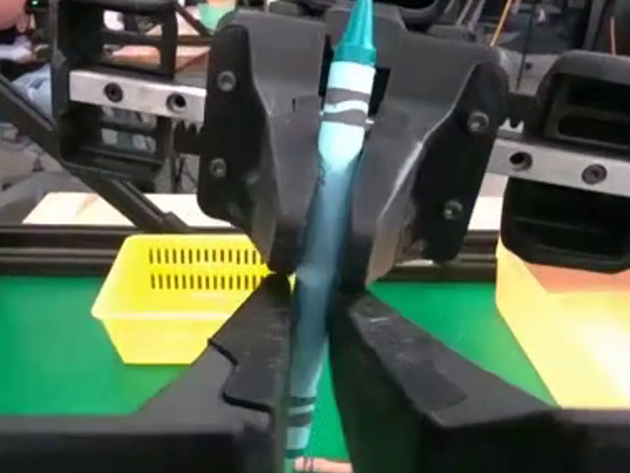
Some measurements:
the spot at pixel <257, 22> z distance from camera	13.5 cm.
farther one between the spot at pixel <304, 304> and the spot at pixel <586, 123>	The spot at pixel <586, 123>.
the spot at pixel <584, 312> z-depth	49.7 cm.
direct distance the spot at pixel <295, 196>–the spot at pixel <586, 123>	10.6 cm.
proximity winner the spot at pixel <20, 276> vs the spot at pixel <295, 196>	The spot at pixel <295, 196>.
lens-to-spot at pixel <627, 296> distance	51.9 cm.
